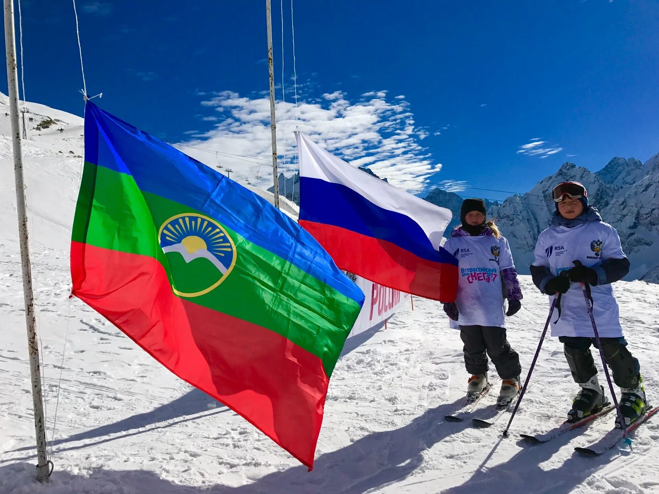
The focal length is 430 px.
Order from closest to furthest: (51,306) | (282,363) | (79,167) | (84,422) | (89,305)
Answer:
1. (89,305)
2. (282,363)
3. (84,422)
4. (51,306)
5. (79,167)

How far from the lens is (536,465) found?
2992 mm

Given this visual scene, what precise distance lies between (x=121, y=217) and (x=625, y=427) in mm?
3846

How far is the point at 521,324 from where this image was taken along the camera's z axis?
8.20 metres

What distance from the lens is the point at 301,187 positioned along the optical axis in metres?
4.46

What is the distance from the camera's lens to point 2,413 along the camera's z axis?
157 inches

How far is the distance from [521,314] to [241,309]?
7888 millimetres

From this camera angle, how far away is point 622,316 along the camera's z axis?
8156mm

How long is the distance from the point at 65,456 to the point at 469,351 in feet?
11.4

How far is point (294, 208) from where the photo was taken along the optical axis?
178 ft

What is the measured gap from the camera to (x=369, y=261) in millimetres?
4383

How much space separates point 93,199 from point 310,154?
2.37 metres

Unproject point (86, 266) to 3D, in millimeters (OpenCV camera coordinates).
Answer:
(-1452, 116, 2578)

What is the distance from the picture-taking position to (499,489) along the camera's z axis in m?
2.76

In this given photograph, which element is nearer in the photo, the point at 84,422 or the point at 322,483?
the point at 322,483

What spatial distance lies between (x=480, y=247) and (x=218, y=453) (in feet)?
9.45

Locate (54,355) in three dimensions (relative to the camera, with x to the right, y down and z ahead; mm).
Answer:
(-3623, 1428, 5688)

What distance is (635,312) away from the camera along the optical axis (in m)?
8.55

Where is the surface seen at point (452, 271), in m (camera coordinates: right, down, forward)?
(1.21, 0.24, 4.26)

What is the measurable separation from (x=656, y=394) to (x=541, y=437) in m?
1.58

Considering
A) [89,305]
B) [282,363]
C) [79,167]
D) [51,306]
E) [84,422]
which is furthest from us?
[79,167]

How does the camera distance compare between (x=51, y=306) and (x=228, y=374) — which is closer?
(x=228, y=374)

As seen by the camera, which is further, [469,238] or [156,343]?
[469,238]
